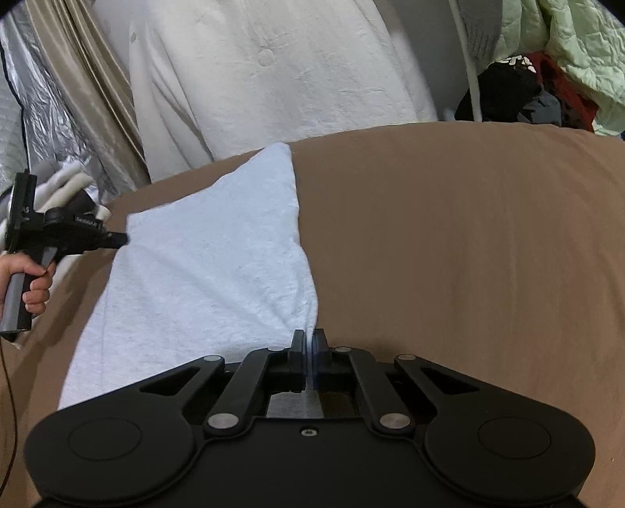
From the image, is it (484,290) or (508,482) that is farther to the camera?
(484,290)

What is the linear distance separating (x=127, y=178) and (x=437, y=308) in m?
1.35

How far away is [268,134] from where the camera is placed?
606 millimetres

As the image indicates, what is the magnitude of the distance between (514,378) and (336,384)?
9.1cm

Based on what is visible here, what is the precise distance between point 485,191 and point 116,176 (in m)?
1.37

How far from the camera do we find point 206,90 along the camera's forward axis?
558 millimetres

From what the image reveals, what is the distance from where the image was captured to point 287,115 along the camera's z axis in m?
0.57

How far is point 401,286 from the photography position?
0.554ft

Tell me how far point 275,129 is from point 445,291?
57.4 cm

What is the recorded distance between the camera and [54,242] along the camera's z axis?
254mm

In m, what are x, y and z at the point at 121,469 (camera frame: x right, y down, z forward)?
(-0.034, 0.036, 0.037)

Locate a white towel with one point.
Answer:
[203,270]

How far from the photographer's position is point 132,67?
64.4 centimetres

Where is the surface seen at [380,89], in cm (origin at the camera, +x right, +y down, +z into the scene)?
(15.6, -37.3, 49.2)

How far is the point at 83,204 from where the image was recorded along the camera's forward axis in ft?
1.65

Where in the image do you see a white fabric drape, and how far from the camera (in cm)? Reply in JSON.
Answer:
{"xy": [274, 78], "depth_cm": 53.0}

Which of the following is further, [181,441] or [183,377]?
[183,377]

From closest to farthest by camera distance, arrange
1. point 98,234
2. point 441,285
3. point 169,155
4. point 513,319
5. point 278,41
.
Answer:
point 513,319
point 441,285
point 98,234
point 278,41
point 169,155

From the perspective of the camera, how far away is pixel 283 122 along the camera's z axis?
23.02 inches
